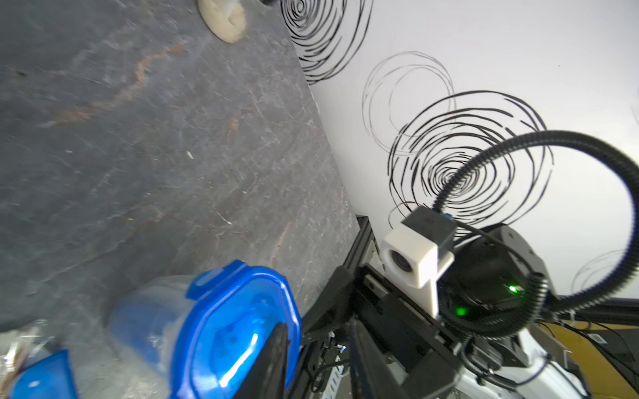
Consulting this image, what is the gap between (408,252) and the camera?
0.15 m

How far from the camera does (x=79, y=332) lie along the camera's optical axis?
17.3 centimetres

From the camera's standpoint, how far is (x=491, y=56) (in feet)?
1.31

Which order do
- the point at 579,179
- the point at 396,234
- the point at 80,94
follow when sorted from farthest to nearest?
the point at 579,179 > the point at 80,94 > the point at 396,234

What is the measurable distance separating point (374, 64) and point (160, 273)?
0.52 m

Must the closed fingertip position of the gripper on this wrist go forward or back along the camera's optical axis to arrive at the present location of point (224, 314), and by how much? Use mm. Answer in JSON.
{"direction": "forward", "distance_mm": 23}

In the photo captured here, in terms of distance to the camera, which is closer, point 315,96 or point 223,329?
point 223,329

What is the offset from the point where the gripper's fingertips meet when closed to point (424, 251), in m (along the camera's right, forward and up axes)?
(0.069, 0.049, 0.020)

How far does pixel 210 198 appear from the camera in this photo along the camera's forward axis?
0.908 feet

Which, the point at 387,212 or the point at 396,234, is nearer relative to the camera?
the point at 396,234

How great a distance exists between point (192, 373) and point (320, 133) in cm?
47.8

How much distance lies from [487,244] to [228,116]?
33.6 cm

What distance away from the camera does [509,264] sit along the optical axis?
183 millimetres

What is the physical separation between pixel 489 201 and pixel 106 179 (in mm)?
653

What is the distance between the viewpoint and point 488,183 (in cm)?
48.8

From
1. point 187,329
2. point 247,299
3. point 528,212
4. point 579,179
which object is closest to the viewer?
point 187,329

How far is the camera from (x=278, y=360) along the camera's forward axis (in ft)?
0.23

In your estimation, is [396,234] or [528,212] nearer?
[396,234]

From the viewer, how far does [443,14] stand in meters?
0.40

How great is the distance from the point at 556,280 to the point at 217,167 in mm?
754

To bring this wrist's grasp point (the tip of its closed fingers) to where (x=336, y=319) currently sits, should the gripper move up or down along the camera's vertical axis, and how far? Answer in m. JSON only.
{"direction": "down", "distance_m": 0.059}

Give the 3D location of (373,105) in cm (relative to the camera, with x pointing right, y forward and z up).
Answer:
(13.2, 52.0, 21.0)

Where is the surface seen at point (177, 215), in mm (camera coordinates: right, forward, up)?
(-152, 243, -14)

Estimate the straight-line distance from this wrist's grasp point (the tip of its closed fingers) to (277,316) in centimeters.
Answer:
6.1

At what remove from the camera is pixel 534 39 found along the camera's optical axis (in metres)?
0.37

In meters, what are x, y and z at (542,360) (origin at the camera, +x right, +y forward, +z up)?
(0.288, 0.284, -0.190)

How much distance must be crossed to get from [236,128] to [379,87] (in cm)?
33.9
